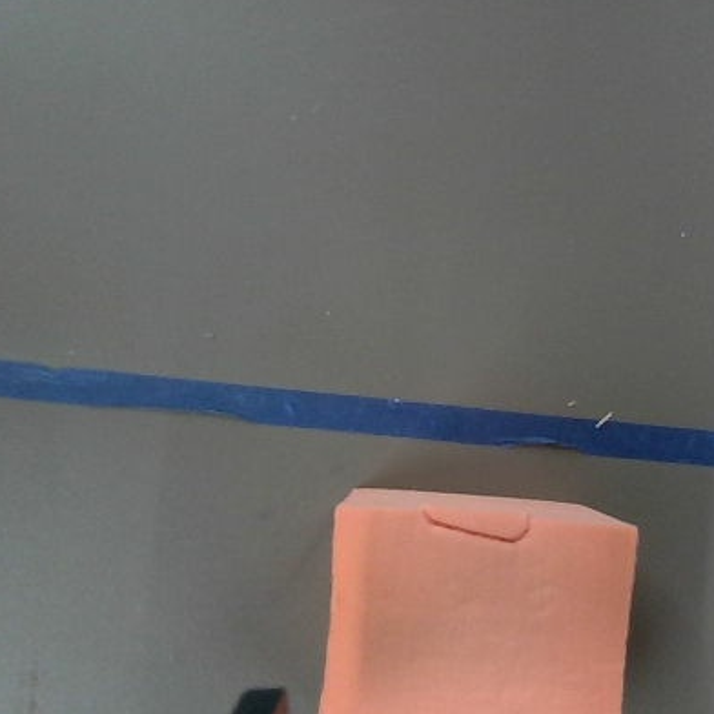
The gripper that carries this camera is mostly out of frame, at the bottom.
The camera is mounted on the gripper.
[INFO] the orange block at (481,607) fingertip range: 0.8 inches
